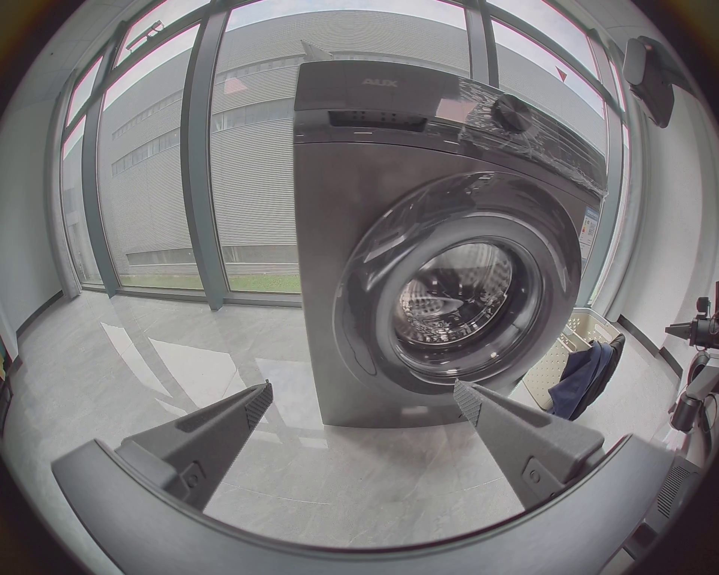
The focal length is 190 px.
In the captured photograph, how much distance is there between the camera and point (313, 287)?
30.6cm

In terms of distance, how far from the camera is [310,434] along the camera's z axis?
0.512m

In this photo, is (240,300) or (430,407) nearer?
(430,407)

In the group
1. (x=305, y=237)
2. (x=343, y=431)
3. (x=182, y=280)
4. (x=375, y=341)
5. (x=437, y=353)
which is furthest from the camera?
(x=182, y=280)

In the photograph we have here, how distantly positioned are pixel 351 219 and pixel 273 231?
2.962 feet

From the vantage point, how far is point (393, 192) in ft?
0.777

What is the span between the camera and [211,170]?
32.46 inches

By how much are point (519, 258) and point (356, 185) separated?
0.972 feet

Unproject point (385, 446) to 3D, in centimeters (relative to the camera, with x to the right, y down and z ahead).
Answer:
(8.2, 48.6, 49.1)

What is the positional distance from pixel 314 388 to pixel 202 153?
129.2 centimetres

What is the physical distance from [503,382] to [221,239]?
4.680 ft

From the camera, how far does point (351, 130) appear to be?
0.199 m

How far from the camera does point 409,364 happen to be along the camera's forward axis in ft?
1.241

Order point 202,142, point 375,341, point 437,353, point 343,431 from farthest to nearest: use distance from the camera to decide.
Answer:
point 202,142
point 343,431
point 437,353
point 375,341

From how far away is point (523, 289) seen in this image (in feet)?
1.024

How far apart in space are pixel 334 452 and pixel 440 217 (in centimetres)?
65.0

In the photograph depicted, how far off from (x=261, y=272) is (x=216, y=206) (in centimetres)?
47.8

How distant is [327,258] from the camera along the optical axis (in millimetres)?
282

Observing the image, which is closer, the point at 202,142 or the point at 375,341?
the point at 375,341

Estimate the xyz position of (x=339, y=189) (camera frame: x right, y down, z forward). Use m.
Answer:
(-0.025, -0.126, 0.237)

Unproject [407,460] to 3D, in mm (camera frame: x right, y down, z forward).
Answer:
(143, 511, 447)

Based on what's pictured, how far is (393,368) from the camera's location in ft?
1.183
